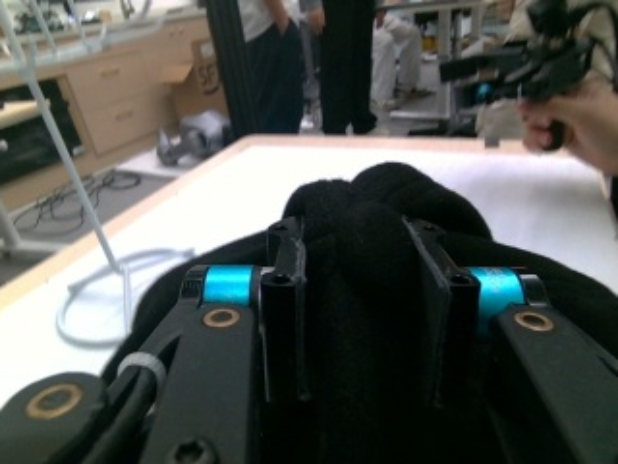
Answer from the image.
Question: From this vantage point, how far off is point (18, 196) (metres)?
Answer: 2.416m

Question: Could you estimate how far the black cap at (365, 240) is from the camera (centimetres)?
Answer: 9.5cm

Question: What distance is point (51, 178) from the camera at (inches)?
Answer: 100.8in

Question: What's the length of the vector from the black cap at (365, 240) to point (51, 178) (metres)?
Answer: 2.952m

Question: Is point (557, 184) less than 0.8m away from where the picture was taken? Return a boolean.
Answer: true

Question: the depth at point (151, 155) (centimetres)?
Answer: 297.2cm

